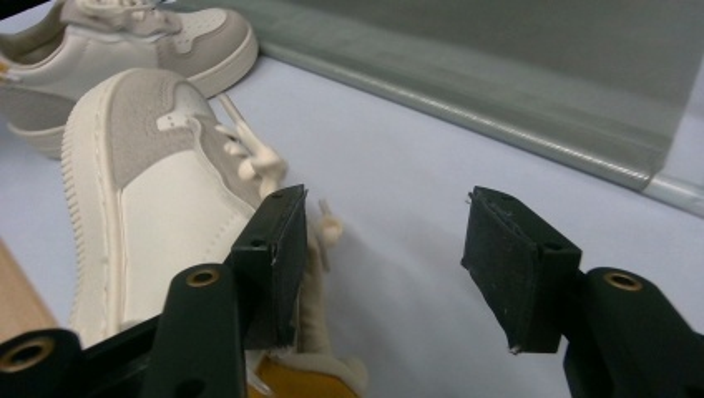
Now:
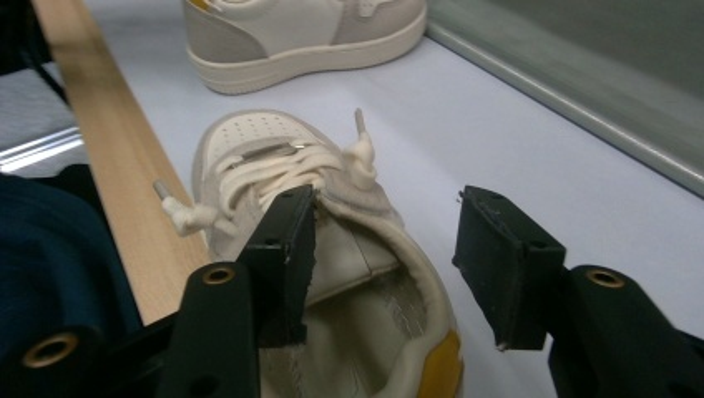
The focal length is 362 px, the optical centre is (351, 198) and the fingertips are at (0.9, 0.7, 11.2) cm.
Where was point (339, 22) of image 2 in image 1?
[158, 64]
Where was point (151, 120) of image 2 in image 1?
out of view
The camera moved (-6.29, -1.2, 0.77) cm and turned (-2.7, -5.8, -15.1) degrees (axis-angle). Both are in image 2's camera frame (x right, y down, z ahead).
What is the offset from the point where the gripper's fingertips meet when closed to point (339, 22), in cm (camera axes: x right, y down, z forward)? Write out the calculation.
Match in image 1: (158, 64)
Lens distortion: small
With the camera's turn undone = (158, 64) rotated by (2.7, 5.8, 15.1) degrees = (241, 10)
Parallax in x = 241 − 339 = -98 px
Pixels from centre = 241 − 351 = -110 px
Depth = (focal length × move right − pixels from centre × move ahead) ÷ parallax = (362 × (-6.29) − (-110) × 0.77) ÷ (-98) = (-2276.98 − (-84.7)) ÷ (-98) = -2192.28 ÷ (-98) = 22.4 cm
Right of the camera = (x − centre x) × depth ÷ focal length = (339 − 351) × 22.4 ÷ 362 = -0.7 cm
Down from the camera = (y − centre y) × depth ÷ focal length = (22 − 198) × 22.4 ÷ 362 = -10.9 cm
From the fingertips = (right, down, depth) − fingertips = (-0.7, -10.9, 22.4) − (0.9, 0.7, 11.2) = (-1.6, -11.6, 11.2) cm
Is that point where the fingertips would close? no
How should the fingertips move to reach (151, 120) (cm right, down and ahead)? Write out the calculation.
Match in image 1: out of view, so can't triangulate
Depth ≈ 21.9 cm
Right of the camera = (x − centre x) × depth ÷ focal length = (151 − 351) × 21.9 ÷ 362 = -12.1 cm
Down from the camera = (y − centre y) × depth ÷ focal length = (120 − 198) × 21.9 ÷ 362 = -4.7 cm
From the fingertips = (right, down, depth) − fingertips = (-12.1, -4.7, 21.9) − (0.9, 0.7, 11.2) = (-13.0, -5.4, 10.7) cm
Is that point where the fingertips would close? no
